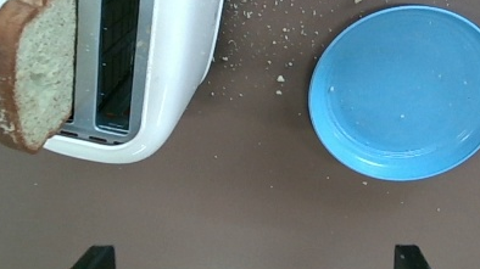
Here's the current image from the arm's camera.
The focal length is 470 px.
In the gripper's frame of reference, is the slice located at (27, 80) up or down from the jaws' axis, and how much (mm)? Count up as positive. 50
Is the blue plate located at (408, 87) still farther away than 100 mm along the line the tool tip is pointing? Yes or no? yes
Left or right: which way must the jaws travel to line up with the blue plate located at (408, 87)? right
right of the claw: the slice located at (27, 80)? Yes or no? no
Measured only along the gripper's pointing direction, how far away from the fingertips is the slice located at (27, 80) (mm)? 115
